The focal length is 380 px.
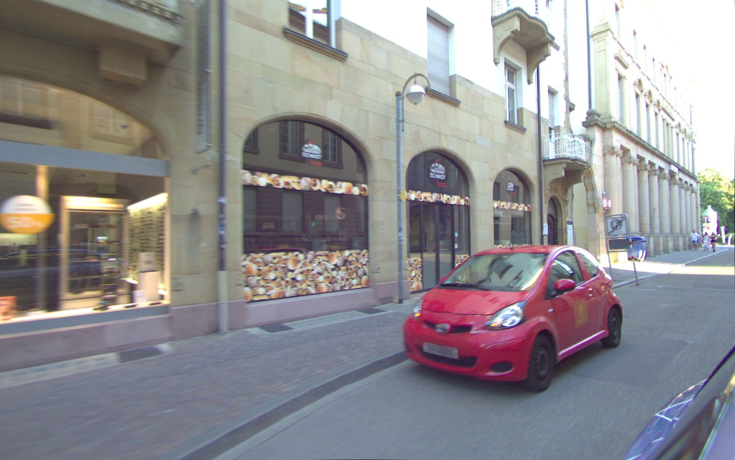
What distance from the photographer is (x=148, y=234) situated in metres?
7.85

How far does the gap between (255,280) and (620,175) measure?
21466mm

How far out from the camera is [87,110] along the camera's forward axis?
19.9 ft

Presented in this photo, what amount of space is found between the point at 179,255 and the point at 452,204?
736cm

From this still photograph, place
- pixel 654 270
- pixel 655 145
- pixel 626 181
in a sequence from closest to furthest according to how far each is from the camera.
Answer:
pixel 654 270
pixel 626 181
pixel 655 145

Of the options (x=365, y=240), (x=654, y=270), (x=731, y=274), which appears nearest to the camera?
(x=365, y=240)

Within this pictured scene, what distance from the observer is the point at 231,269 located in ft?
20.2

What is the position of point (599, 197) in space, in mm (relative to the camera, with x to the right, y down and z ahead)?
(12201, -1394, 19545)

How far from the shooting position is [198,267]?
19.1ft

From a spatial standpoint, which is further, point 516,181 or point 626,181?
point 626,181

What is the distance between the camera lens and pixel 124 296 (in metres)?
5.73

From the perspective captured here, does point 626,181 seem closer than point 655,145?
Yes

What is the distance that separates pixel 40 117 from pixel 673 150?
40.7 m

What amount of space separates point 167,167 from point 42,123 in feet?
9.59

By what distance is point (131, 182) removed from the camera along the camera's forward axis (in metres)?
8.92

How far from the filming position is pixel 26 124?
671 cm

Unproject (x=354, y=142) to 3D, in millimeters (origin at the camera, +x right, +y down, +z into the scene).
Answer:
(-174, -1738, 8263)

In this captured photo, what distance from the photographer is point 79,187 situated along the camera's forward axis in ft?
47.0

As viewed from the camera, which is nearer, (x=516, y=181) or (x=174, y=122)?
(x=174, y=122)

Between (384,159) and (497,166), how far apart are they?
5075 millimetres

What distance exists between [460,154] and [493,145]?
6.04ft

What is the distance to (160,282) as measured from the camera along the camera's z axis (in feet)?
20.2

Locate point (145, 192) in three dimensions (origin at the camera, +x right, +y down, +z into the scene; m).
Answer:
(-4.53, -0.66, 7.91)
